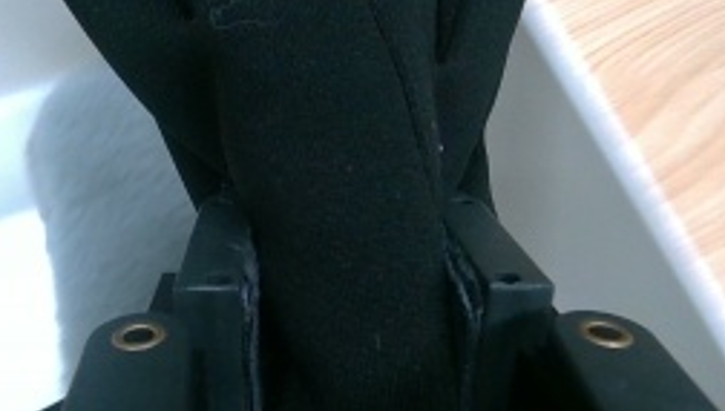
(1) Measure the straight-line distance from the spot at <61, 191> to the spot at <309, 274>. Measure in millimeters. Tell me briefly.
Solution: Around 194 mm.
(2) Say the depth of the spot at <530, 306>. Measure in millimeters. Tell me briefly.
Solution: I'd say 84 mm.
(3) What depth does the camera see the spot at <309, 274> at? Measure in millimeters. Tell me briefly.
Solution: The spot at <309, 274> sits about 91 mm away.
(4) What is the range offset of the spot at <691, 148> behind the spot at <174, 231>? Measure in millimeters. Tell me briefly.
Solution: 94 mm behind.
